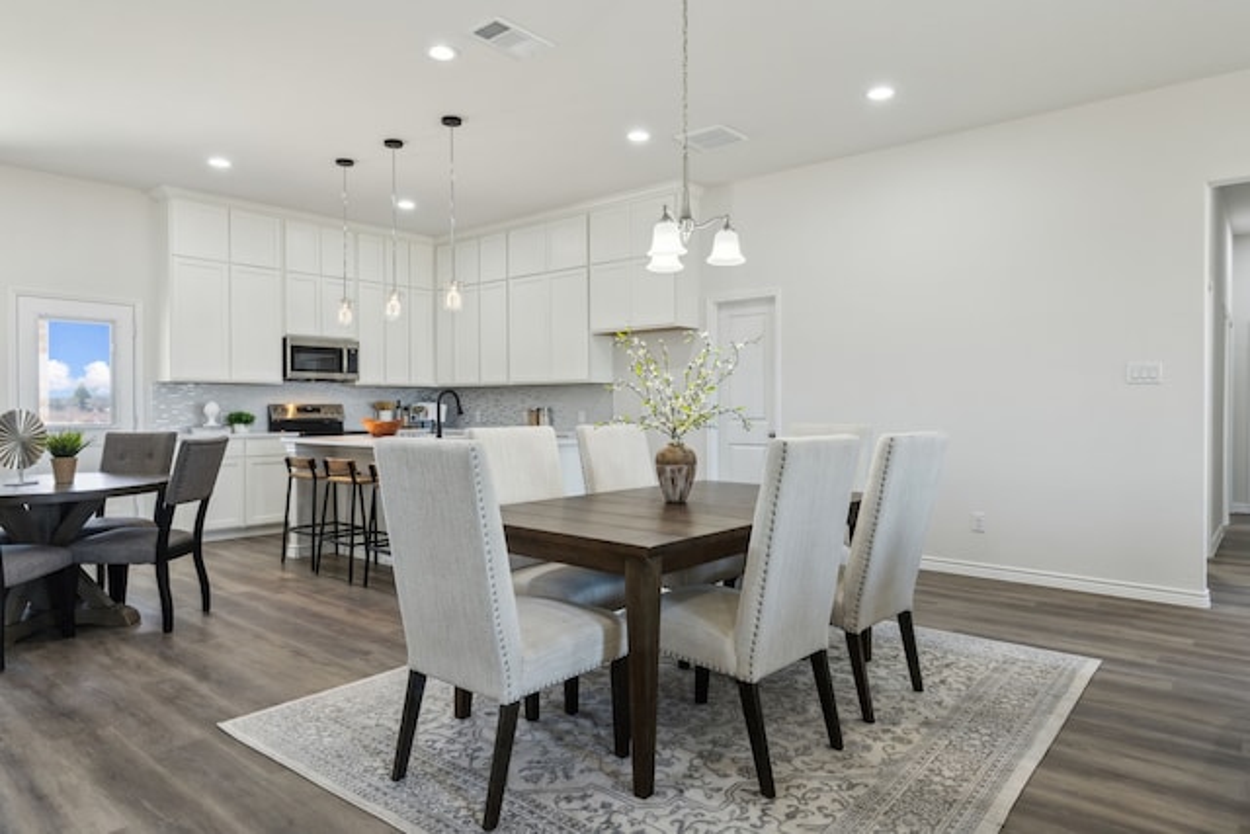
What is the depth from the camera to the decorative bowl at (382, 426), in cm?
538.3
